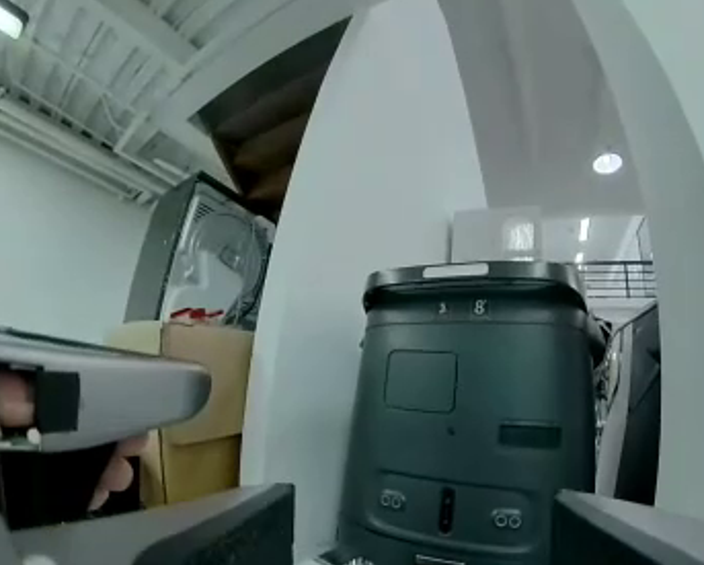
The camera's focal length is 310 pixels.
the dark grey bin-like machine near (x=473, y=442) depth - 48.6 cm
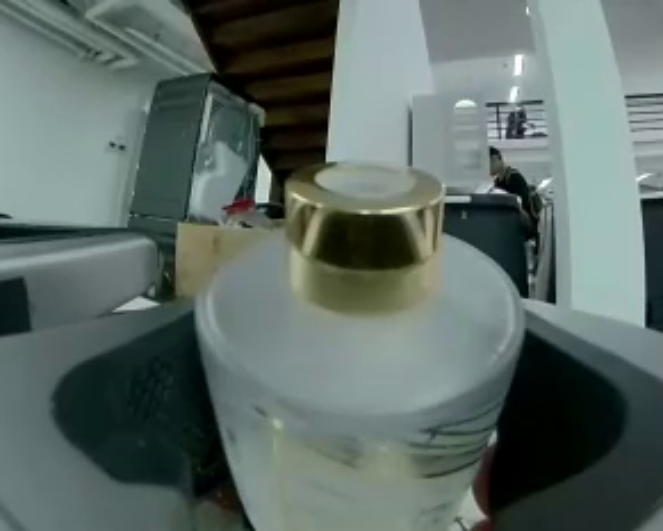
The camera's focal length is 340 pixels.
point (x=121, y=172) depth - 316.3 cm
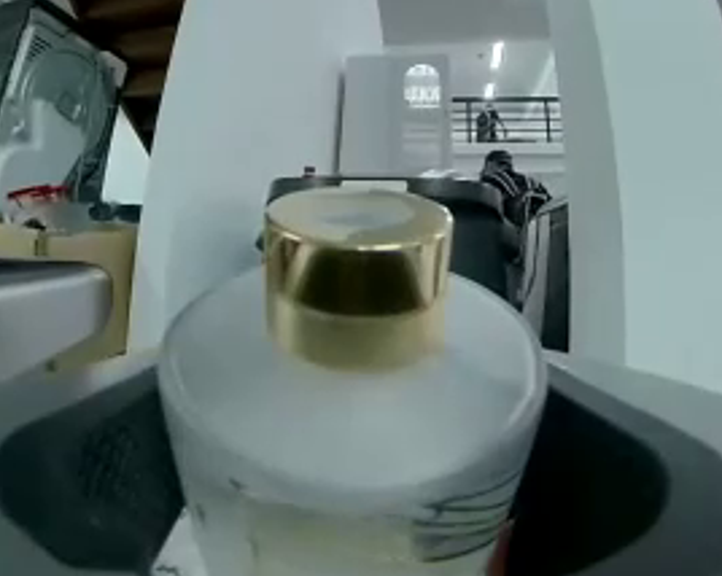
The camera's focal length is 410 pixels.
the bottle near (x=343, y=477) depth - 6.0 cm
